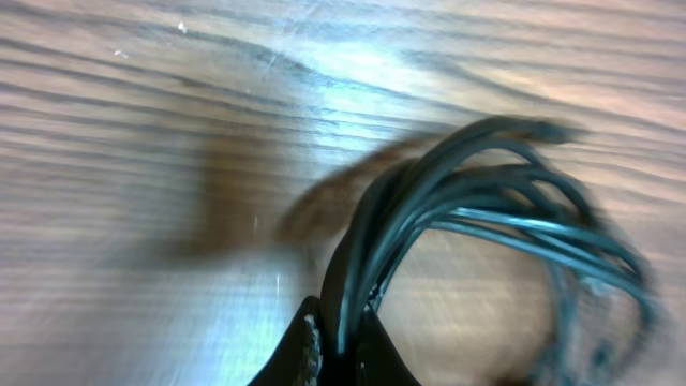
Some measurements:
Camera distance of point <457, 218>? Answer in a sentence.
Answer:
The range from the camera to point <457, 218> is 0.125 m.
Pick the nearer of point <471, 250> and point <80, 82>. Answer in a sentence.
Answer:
Weighing point <471, 250> against point <80, 82> for camera distance, the nearer is point <80, 82>.
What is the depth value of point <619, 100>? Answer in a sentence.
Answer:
Relative to the camera, point <619, 100> sits at a depth of 0.145 m.
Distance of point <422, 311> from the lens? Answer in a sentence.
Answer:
Point <422, 311> appears at a camera distance of 0.139 m.
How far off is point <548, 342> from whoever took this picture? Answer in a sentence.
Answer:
The picture puts point <548, 342> at a depth of 0.154 m.
